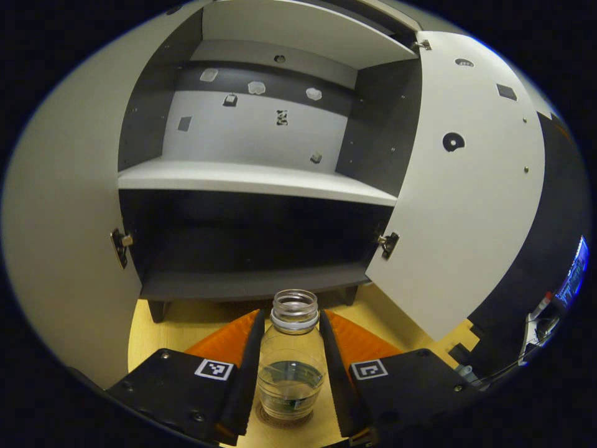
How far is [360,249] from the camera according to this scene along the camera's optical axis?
42.5 centimetres

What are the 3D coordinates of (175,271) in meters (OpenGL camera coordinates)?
(-0.211, -0.092, -0.284)

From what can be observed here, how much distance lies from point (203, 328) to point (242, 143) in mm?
479

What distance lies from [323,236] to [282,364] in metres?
0.42

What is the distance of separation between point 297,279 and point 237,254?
0.425ft

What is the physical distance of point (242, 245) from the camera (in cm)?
40.7

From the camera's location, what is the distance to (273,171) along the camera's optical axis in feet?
1.11

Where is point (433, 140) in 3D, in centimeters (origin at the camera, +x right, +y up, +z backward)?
(23.0, 16.0, -25.2)

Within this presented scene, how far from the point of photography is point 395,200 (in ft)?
1.08

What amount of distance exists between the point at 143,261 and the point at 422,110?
1.906 ft

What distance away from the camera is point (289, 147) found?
47.8cm

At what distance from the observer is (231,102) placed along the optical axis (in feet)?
1.24

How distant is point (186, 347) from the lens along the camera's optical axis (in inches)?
9.96

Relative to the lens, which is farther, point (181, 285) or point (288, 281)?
point (288, 281)

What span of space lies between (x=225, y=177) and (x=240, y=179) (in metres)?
0.02

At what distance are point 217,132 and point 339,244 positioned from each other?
0.44m

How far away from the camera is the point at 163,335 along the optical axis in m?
0.26

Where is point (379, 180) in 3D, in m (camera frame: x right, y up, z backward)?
(0.172, 0.104, -0.389)

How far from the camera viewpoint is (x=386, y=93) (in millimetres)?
341

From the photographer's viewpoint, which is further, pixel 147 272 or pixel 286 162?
pixel 286 162
